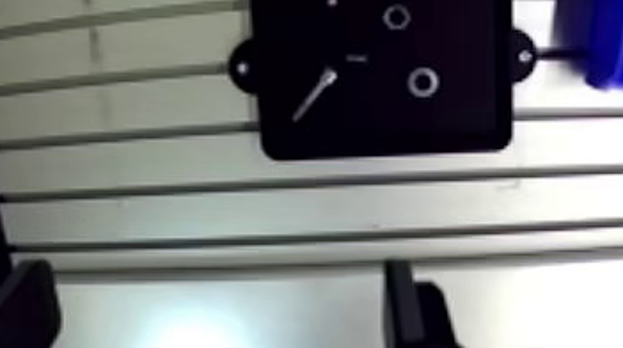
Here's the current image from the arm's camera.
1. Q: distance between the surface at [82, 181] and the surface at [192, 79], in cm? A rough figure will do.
14
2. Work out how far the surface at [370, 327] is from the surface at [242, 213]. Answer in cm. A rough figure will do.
15
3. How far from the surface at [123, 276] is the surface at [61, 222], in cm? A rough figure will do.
8
